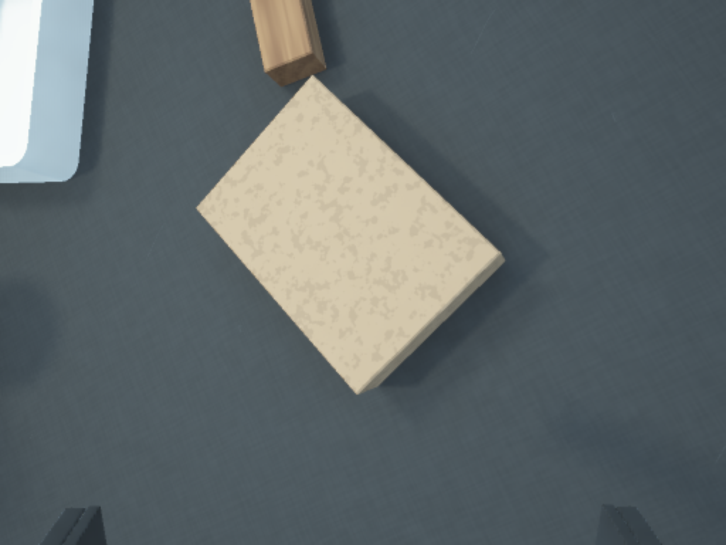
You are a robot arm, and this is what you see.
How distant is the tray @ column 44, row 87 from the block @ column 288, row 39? 12.7 centimeters
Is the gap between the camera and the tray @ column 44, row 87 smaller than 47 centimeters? yes
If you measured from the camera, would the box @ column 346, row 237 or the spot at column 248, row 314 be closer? the box @ column 346, row 237
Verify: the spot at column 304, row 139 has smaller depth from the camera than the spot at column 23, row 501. yes
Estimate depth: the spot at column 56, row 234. 28.6 centimeters
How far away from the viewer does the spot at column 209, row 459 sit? 24.8 centimeters
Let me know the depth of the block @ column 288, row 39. 23.4 centimeters
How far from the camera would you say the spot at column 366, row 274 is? 20.2 centimeters
